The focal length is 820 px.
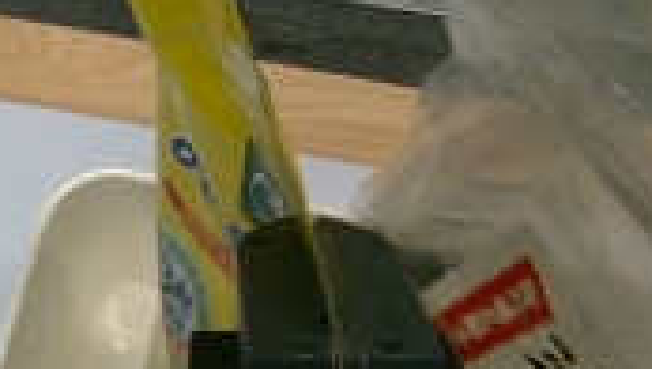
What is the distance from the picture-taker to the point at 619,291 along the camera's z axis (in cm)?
15.1

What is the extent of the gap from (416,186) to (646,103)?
0.228 feet

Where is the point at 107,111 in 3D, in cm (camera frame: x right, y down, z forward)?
(-11.1, -3.7, 40.8)

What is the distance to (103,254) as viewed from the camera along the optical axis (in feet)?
0.984

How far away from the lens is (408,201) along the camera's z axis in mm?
201

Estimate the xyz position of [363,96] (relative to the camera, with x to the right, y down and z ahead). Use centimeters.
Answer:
(1.8, -4.5, 43.1)

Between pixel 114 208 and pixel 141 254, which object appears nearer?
pixel 114 208

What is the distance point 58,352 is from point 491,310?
17.4cm

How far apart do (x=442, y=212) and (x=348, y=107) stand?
24.4 centimetres

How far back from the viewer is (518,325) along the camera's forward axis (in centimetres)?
17.5

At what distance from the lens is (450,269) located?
7.42 inches

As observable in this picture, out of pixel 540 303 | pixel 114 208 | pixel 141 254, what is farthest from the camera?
pixel 141 254

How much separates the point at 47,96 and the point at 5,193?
67 mm

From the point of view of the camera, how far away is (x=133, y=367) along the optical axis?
329mm

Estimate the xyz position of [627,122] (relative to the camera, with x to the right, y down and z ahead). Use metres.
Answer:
(0.047, -0.010, 0.137)

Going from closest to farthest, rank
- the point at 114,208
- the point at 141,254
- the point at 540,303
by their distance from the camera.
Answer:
the point at 540,303 < the point at 114,208 < the point at 141,254

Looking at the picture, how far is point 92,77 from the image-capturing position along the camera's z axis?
418 millimetres

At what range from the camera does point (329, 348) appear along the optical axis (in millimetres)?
82

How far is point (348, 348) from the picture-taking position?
0.081m

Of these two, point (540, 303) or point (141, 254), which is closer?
point (540, 303)

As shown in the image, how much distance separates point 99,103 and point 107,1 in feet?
2.705
